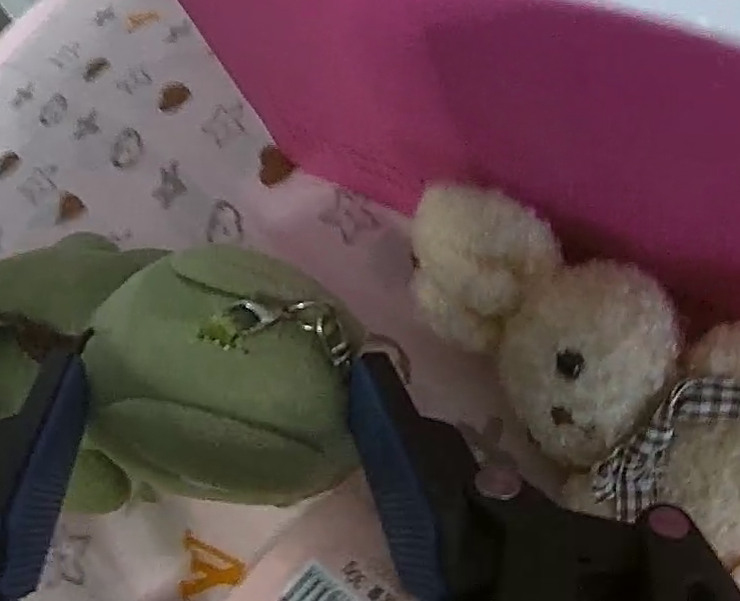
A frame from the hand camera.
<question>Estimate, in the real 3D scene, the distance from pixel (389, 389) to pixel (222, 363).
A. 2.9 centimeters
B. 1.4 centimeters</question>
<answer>A</answer>
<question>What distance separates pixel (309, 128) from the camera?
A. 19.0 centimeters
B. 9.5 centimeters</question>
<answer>A</answer>
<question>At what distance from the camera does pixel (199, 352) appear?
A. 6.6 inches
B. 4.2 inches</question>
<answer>B</answer>
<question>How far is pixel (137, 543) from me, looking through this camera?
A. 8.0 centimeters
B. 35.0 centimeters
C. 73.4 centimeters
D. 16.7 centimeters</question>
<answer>D</answer>
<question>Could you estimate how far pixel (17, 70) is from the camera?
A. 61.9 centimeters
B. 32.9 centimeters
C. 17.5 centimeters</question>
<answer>B</answer>
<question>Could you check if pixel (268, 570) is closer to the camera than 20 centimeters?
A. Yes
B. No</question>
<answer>A</answer>
